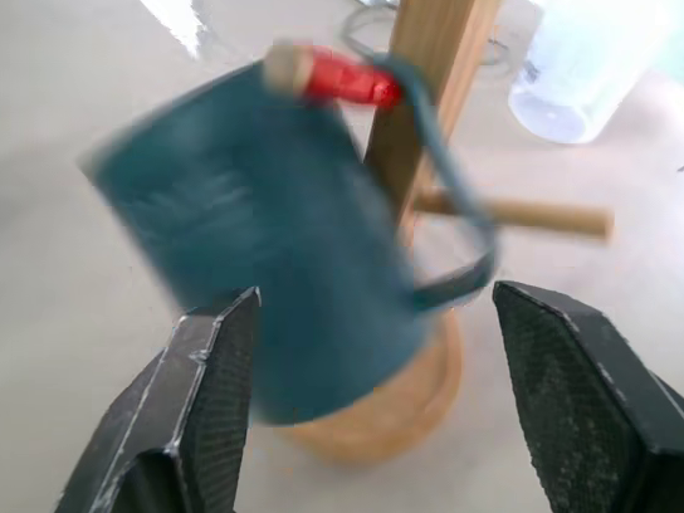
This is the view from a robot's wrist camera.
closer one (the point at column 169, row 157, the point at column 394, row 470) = The point at column 169, row 157.
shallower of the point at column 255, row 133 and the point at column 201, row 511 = The point at column 201, row 511.
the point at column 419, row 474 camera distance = 24 cm.
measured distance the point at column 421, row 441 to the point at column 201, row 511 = 20 cm.
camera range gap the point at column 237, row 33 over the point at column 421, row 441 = 23 cm.
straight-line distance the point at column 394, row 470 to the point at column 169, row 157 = 19 cm.
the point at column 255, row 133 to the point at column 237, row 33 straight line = 41 cm.
